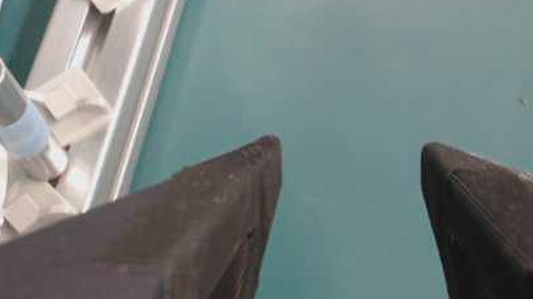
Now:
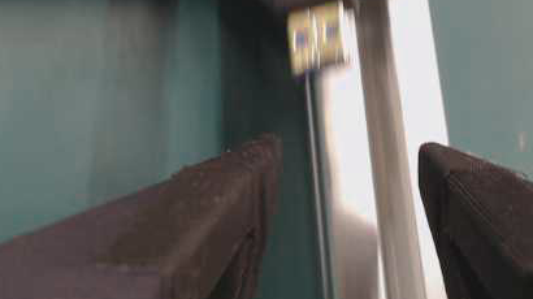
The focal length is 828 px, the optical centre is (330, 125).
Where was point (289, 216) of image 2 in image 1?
out of view
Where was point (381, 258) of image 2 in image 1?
out of view
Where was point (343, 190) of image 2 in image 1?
out of view
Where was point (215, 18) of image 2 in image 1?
out of view
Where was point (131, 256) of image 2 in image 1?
on the gripper
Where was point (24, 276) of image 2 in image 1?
on the gripper
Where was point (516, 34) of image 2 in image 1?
out of view
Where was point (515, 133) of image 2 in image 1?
out of view
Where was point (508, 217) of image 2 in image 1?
on the gripper
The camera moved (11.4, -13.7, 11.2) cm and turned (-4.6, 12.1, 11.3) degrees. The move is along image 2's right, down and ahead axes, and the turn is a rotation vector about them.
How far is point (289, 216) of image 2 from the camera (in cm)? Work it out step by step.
Same point in image 1: out of view, so can't triangulate
Estimated depth ≈ 20.6 cm
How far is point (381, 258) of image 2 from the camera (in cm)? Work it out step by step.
Same point in image 1: out of view, so can't triangulate
Estimated depth ≈ 17.6 cm
